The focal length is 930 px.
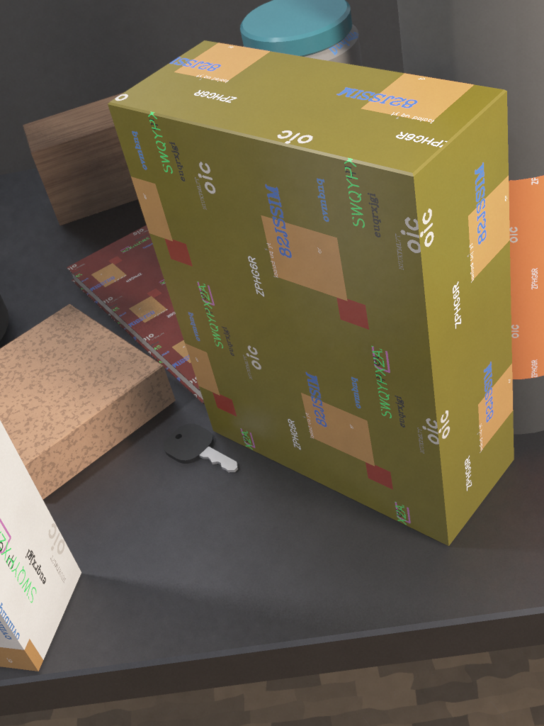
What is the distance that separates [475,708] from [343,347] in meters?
1.056

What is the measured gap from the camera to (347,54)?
61.9cm

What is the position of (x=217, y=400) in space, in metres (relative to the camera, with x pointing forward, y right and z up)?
(0.508, -0.030, -0.021)

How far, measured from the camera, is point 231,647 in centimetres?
42.8

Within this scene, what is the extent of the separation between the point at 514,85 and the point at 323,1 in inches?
12.24

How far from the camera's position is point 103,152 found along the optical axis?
0.715 meters

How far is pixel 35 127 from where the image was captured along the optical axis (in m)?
0.727

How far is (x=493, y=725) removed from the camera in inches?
50.36

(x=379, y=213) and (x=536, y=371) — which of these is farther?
(x=536, y=371)

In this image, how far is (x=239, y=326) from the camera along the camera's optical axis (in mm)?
445

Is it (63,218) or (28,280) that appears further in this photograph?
(63,218)

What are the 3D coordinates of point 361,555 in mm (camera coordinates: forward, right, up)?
(453, 44, -93)

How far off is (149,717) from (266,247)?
1.159 meters

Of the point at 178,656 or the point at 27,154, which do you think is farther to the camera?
the point at 27,154

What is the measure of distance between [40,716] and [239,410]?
1.104 m

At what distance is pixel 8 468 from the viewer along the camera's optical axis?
1.344ft

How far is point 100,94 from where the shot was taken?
1136mm

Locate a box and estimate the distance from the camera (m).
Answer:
(74, 395), 0.535 m
